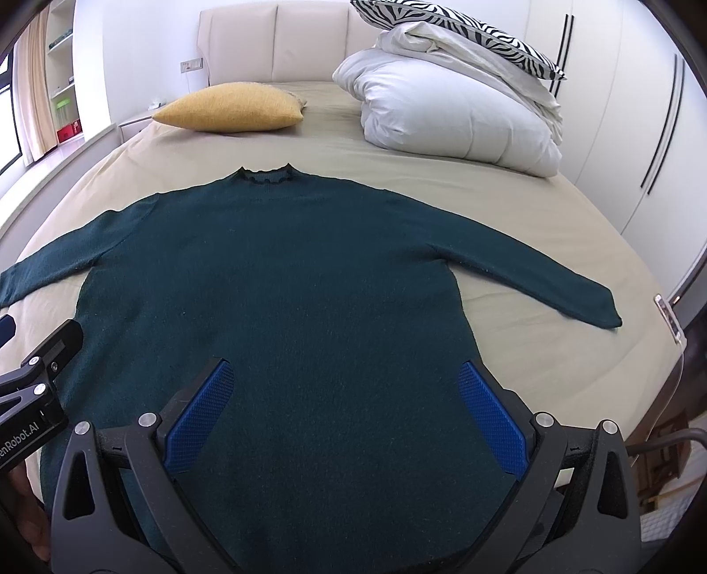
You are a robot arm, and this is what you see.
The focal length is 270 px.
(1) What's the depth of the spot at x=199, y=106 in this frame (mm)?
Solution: 547 mm
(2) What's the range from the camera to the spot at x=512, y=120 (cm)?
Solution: 53.8 cm
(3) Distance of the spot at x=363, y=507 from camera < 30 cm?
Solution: yes
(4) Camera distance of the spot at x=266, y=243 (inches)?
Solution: 12.2 in
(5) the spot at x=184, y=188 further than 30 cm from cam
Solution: yes
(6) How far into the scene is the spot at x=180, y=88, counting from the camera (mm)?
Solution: 1251 mm
